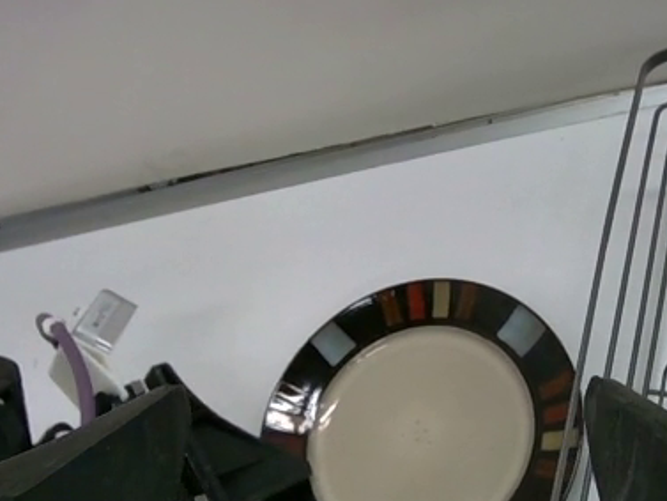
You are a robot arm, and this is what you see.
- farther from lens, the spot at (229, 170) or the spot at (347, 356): the spot at (229, 170)
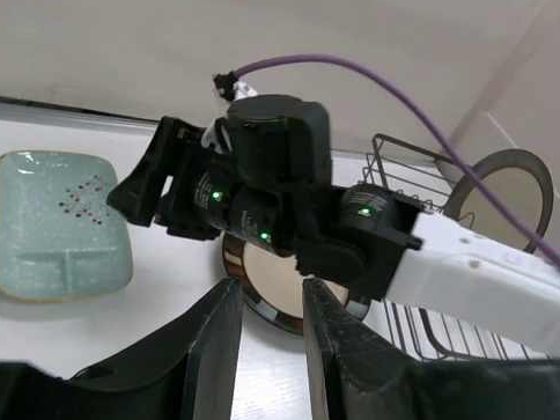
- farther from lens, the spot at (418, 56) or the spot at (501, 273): the spot at (418, 56)
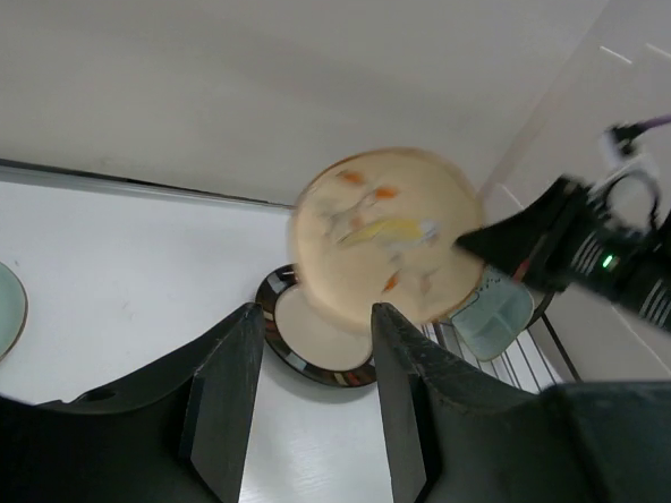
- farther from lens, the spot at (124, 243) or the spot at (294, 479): the spot at (124, 243)
